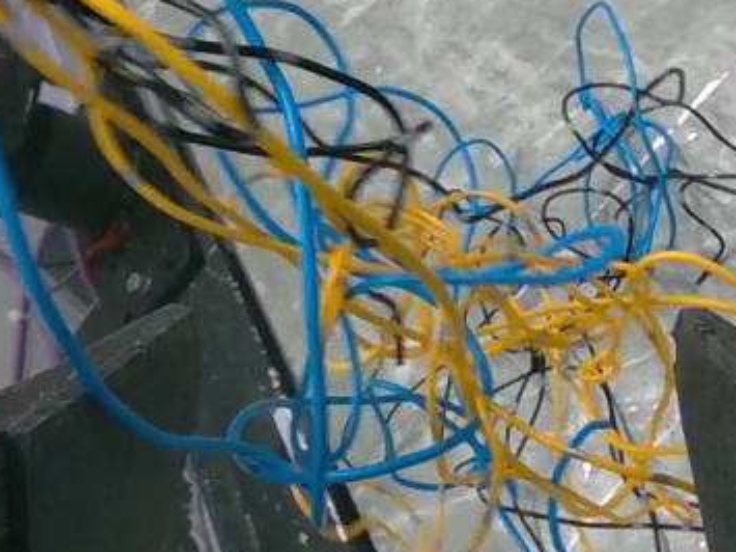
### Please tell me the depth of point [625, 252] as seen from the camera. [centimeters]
Maybe 30.9cm.

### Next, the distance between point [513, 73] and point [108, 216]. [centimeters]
My estimate is 26.6cm.

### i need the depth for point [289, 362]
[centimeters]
The depth is 42.1cm.

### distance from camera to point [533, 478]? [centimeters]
The depth is 30.1cm.

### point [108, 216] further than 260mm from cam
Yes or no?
Yes.

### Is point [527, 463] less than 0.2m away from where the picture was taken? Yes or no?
No.

